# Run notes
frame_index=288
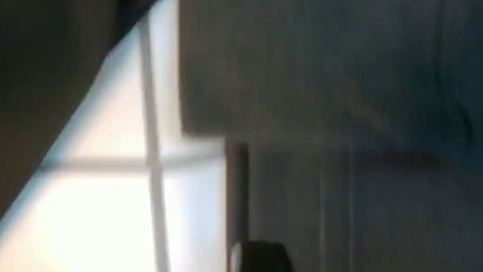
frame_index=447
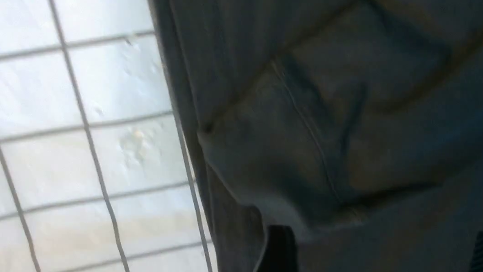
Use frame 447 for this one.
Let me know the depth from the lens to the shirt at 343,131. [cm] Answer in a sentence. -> The camera is 22.8 centimeters from the shirt at 343,131.
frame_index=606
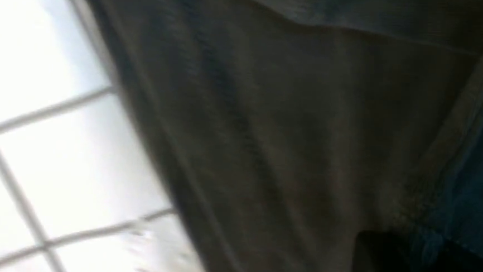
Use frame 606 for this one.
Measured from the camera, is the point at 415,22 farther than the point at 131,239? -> no
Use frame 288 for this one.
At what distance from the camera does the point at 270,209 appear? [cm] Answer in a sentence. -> I'd say 16.2 centimeters.
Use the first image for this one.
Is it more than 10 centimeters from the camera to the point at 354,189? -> yes
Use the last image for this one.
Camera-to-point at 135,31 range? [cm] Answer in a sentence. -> I'd estimate 13.3 centimeters.
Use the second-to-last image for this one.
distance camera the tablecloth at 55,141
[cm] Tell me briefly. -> Maybe 21.7 centimeters.
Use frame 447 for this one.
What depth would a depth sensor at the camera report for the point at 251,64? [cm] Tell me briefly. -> 21.5 centimeters or so.
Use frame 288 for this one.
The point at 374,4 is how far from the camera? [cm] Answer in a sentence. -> It's about 15.5 centimeters away.
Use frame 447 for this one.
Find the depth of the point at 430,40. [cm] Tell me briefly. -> Roughly 21.8 centimeters.
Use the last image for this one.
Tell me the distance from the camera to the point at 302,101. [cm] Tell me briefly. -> 13.8 centimeters, roughly.
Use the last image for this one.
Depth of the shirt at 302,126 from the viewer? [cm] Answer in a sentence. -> I'd say 14.0 centimeters.
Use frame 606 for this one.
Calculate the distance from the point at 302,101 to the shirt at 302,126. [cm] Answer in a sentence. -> The distance is about 0.7 centimeters.
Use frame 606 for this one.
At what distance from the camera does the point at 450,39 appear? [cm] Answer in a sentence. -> The camera is 13.2 centimeters from the point at 450,39.
